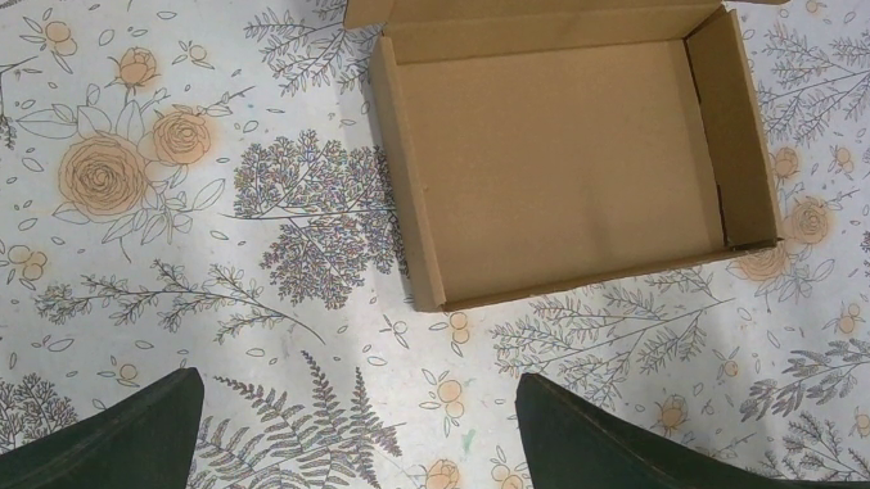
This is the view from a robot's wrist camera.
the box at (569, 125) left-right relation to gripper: Right
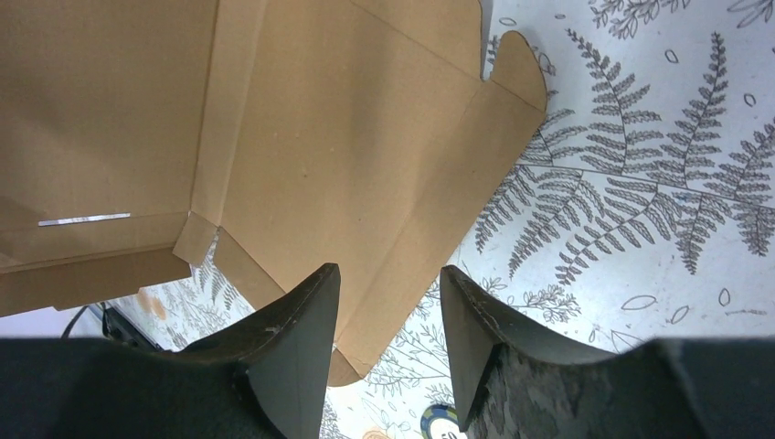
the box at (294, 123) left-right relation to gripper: Left
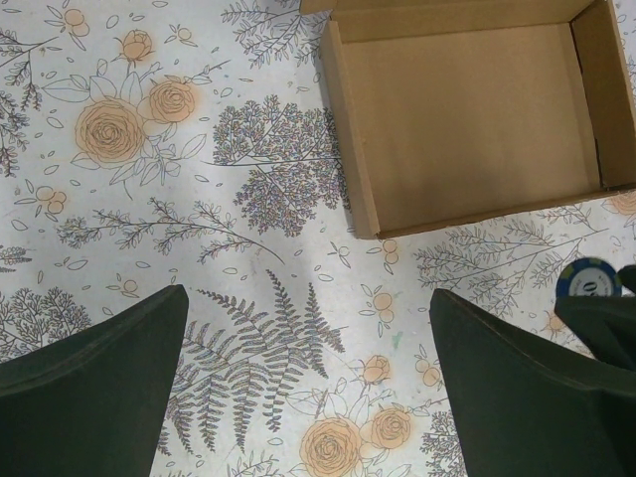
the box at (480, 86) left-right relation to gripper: Right
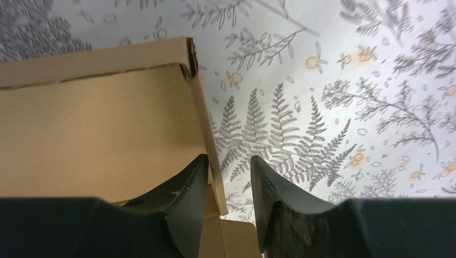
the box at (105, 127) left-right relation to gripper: Left
